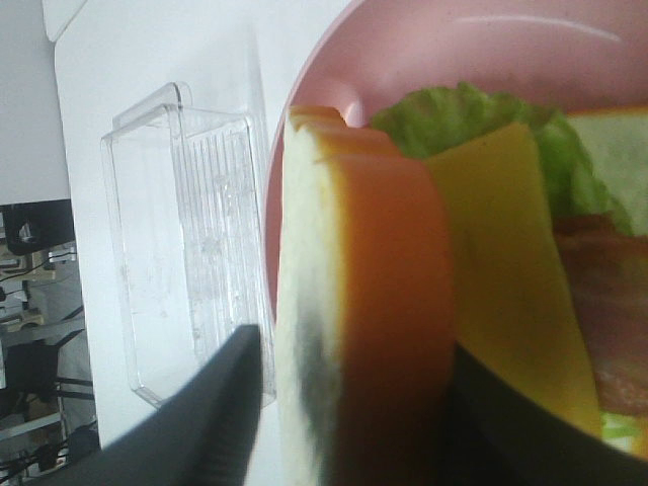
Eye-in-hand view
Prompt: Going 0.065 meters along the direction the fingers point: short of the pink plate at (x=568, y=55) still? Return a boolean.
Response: False

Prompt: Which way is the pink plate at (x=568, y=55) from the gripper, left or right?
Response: Right

